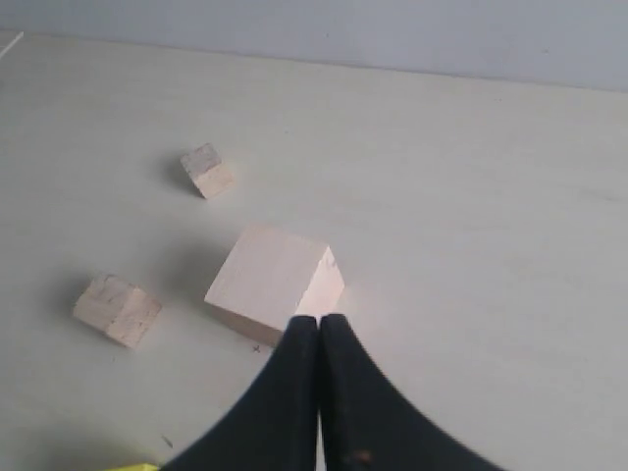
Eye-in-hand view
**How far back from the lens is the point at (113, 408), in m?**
I'd say 0.444 metres.

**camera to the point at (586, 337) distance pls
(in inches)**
Estimated at 15.4 inches.

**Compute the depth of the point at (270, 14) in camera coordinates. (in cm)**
The camera is 62.0 centimetres from the point at (270, 14).

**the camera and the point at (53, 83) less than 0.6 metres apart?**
no

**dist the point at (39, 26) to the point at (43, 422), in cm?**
67.9 centimetres

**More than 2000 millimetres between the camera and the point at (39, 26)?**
no

